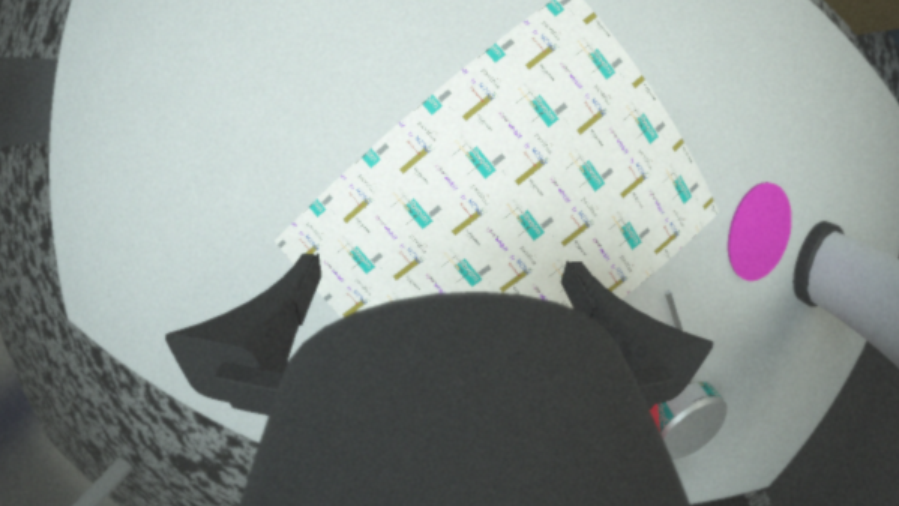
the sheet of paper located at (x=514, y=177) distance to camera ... 238 millimetres
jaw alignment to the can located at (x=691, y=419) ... right 240 millimetres and down 192 millimetres
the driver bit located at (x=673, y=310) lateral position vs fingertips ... right 197 millimetres
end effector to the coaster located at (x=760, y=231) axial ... 77 millimetres
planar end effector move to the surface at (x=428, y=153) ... left 6 millimetres and up 9 millimetres
